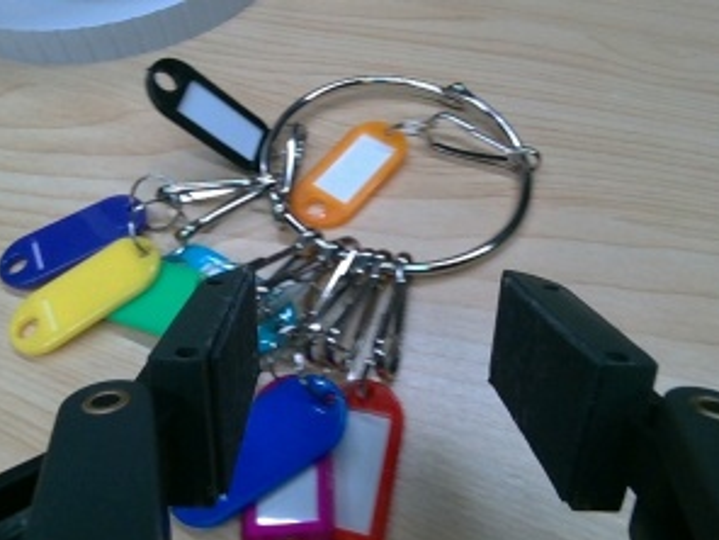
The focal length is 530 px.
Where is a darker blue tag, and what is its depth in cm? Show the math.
Location: (66, 239)
Endpoints: (0, 278), (130, 208)
Size in the image = sqrt((130 - 0)^2 + (278 - 208)^2) = 148 px
Actual size: about 4.4 cm
Distance = focal length * actual size / size in the image = 530 * 4.4 / 148 = 15.8 cm
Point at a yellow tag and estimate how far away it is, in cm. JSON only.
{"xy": [81, 293], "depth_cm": 15.1}
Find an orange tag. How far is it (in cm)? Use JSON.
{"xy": [348, 171], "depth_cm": 17.4}
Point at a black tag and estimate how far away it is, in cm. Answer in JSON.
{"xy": [207, 115], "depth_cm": 16.9}
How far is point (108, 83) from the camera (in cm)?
20.9
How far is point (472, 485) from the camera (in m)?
0.126
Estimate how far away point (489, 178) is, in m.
0.175
